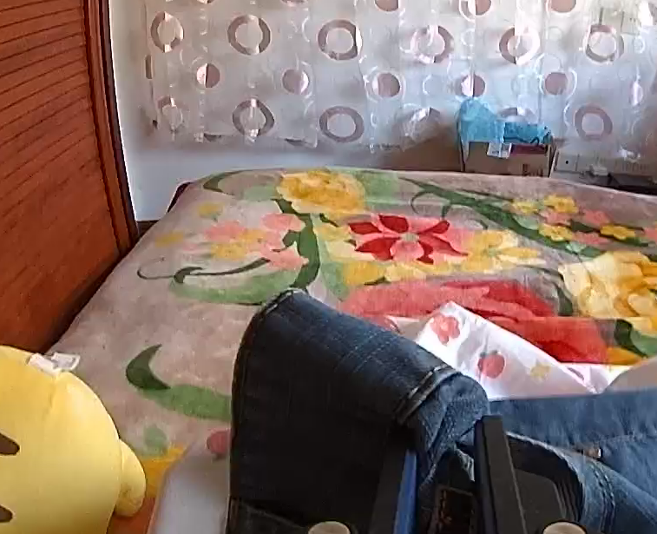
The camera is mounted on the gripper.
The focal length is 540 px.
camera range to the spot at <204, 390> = 61 cm
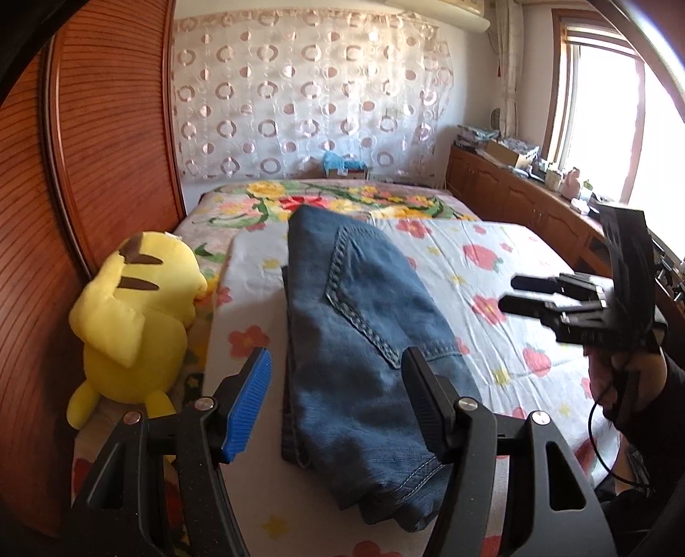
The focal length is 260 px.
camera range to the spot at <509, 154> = 139 cm
